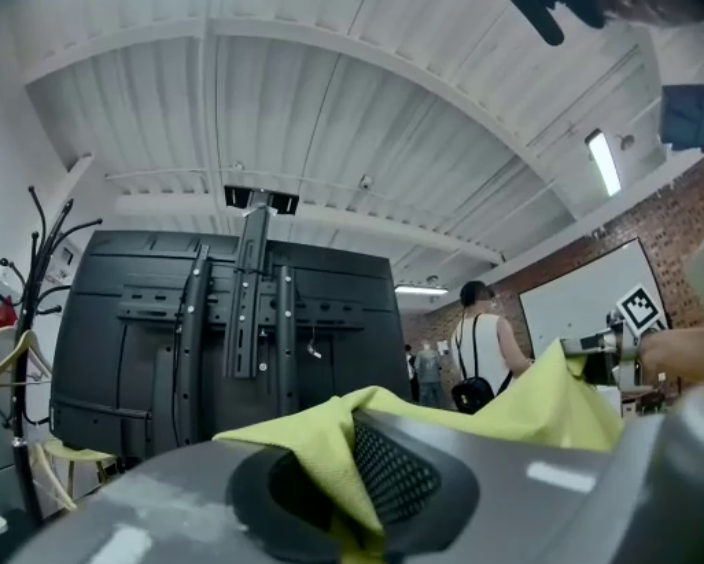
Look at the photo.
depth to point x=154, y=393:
0.3 m
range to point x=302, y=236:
2.6 m
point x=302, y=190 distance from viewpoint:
1.9 m
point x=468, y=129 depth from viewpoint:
1.4 m
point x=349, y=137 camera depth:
1.5 m
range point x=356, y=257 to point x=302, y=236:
1.9 m
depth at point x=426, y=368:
3.5 m
